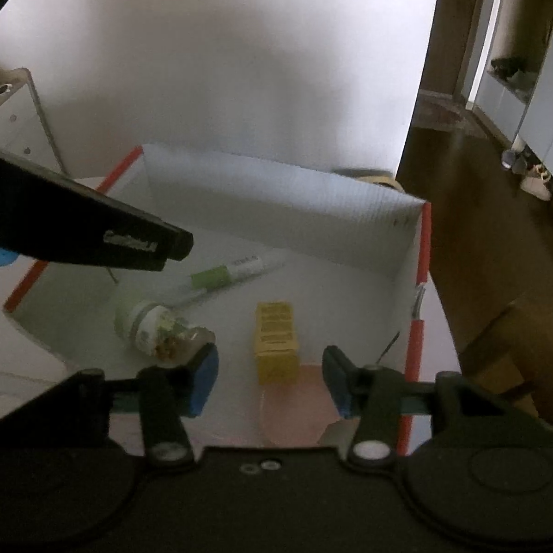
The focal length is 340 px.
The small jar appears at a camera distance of 24.9 cm.
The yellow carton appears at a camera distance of 23.7 cm.
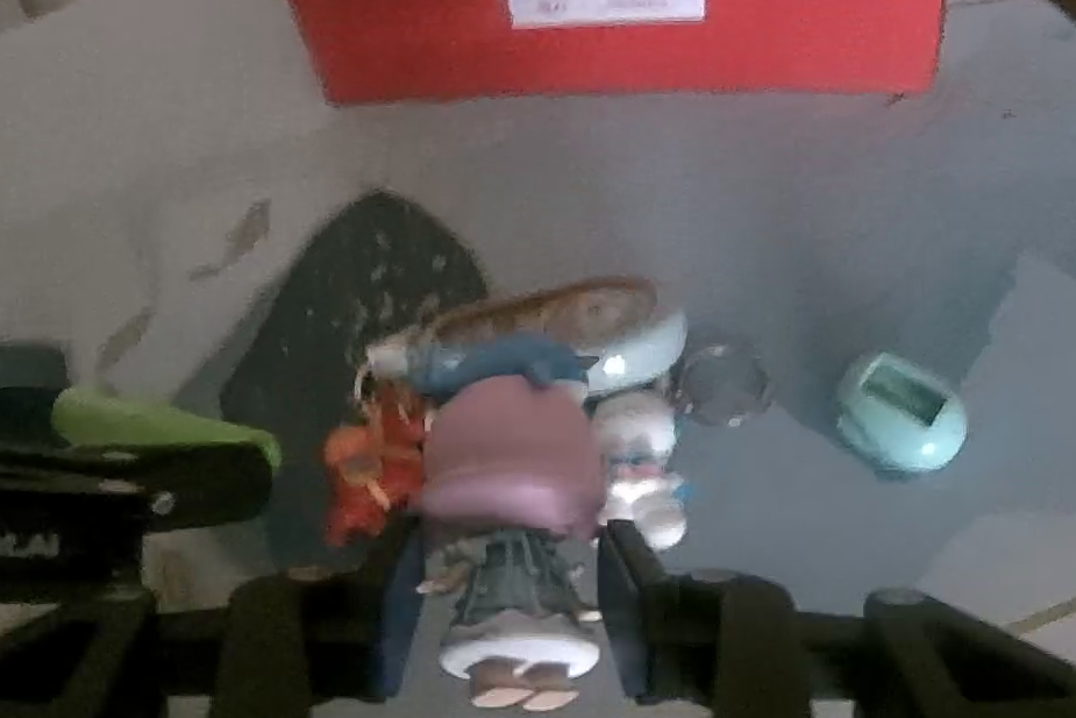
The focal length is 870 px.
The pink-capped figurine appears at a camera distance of 14.8 cm.
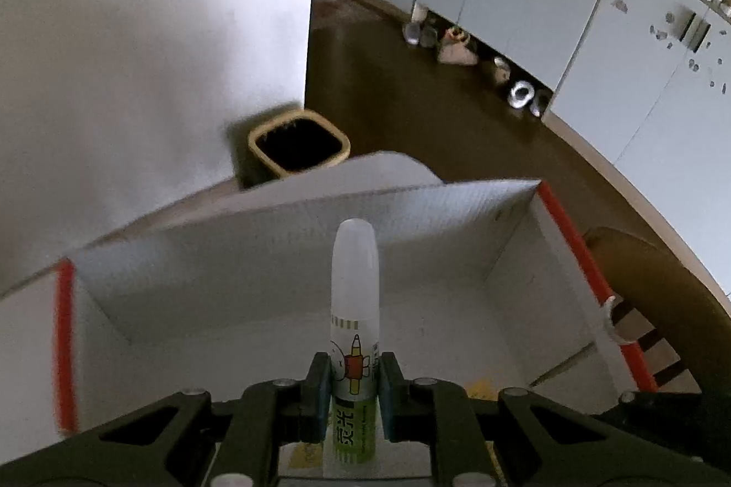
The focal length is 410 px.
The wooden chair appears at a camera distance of 31.2 cm.
